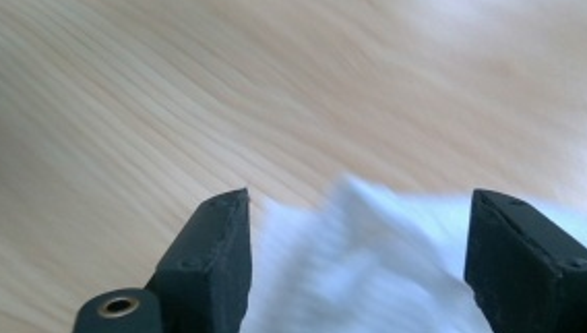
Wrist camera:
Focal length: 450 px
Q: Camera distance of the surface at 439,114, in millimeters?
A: 181 millimeters
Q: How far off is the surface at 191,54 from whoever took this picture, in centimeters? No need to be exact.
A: 20 centimeters
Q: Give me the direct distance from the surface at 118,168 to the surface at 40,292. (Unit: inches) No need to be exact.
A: 2 inches
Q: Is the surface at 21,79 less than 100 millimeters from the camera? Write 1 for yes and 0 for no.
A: 0
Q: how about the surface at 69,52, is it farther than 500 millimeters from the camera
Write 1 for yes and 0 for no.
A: 0
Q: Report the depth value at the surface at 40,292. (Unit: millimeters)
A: 131 millimeters
